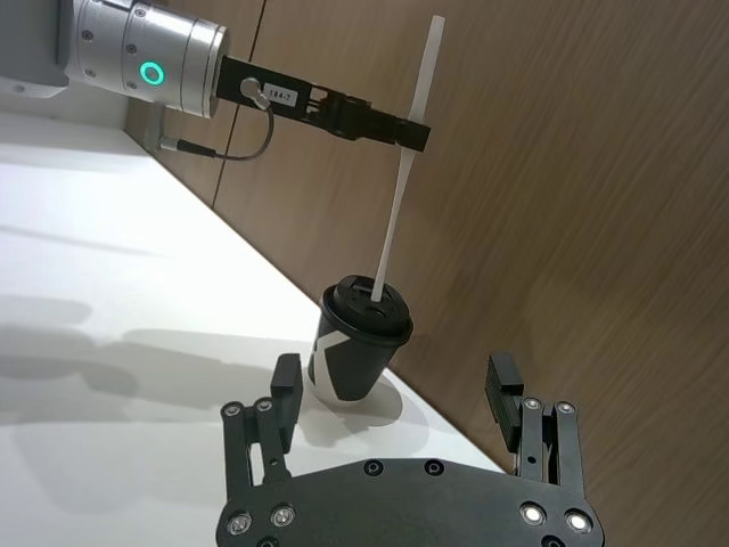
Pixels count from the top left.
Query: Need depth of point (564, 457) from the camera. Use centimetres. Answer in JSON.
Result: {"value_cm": 13.3}
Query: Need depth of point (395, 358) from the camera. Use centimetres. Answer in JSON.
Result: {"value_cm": 51.6}
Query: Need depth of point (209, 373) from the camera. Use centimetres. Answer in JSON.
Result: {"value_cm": 40.7}
